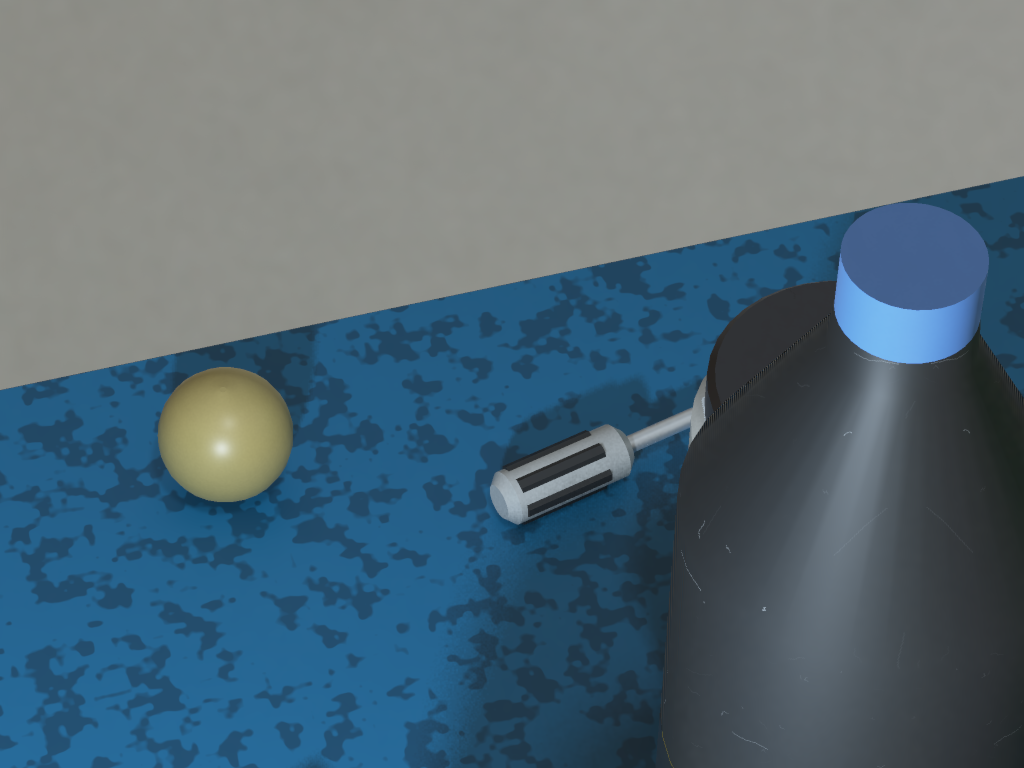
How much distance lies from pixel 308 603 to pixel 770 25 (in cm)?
142.2

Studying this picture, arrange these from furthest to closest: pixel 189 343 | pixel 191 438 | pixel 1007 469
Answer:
pixel 189 343 → pixel 191 438 → pixel 1007 469

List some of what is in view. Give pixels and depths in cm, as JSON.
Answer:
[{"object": "ball", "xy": [225, 434], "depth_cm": 109.6}]

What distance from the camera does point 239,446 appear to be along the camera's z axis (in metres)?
1.097

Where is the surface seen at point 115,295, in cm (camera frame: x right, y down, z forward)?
(-24.0, -5.4, 230.1)

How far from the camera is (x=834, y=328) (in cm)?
77.8

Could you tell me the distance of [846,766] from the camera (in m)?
0.823

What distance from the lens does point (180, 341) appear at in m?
2.277

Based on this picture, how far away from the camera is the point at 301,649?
1088 mm

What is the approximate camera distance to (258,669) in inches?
42.65

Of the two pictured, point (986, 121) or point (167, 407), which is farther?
point (986, 121)

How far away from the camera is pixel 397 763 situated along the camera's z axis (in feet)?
3.485

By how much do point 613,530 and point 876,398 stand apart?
13.75 inches

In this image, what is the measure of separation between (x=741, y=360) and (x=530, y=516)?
0.146 meters

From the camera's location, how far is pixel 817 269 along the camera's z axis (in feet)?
3.910

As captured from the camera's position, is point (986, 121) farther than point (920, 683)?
Yes

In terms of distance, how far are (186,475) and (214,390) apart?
26mm

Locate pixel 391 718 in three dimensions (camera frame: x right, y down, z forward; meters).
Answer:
(-0.034, 0.095, 1.073)
